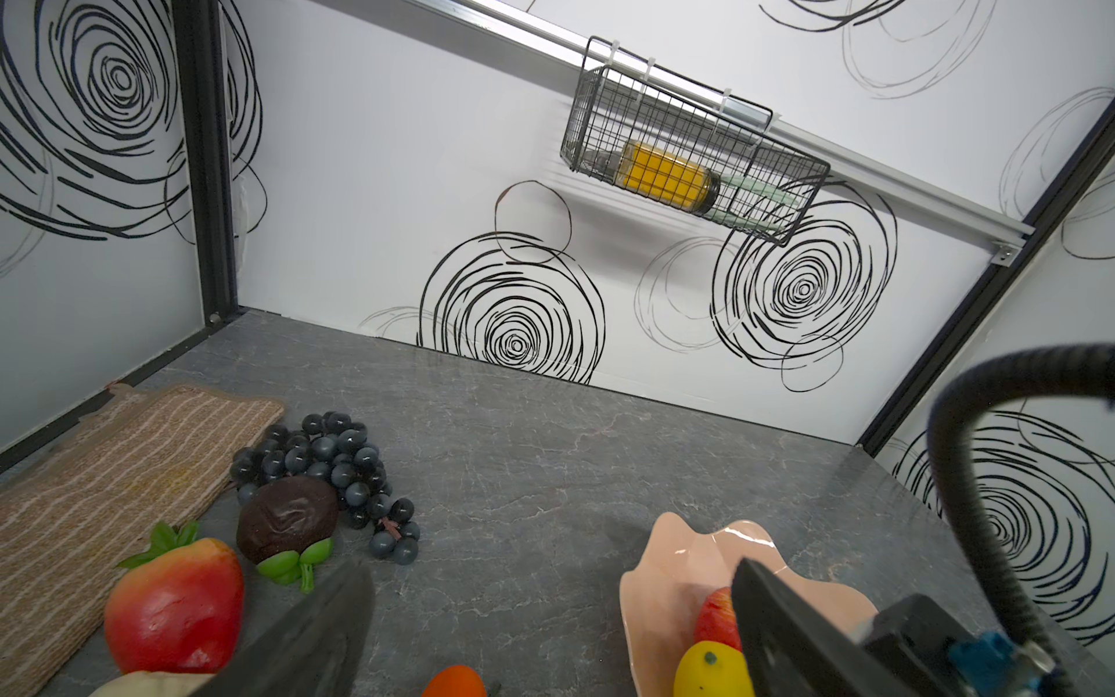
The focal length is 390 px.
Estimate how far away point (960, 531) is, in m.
0.10
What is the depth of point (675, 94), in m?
0.49
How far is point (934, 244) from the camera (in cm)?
65.6
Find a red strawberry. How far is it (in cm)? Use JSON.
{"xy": [176, 601], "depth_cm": 21.3}
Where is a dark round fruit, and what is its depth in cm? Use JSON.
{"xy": [381, 545], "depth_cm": 29.4}
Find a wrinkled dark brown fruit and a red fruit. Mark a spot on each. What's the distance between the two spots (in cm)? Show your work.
Wrinkled dark brown fruit: at (288, 516), depth ≈ 26.3 cm
Red fruit: at (718, 628), depth ≈ 28.0 cm
Difference across the image ≈ 31.0 cm
Depth difference = 28.0 − 26.3 = 1.7 cm
Straight-line distance = √(difference across the image² + depth difference²) = √(31.0² + 1.7²) = 31.0 cm
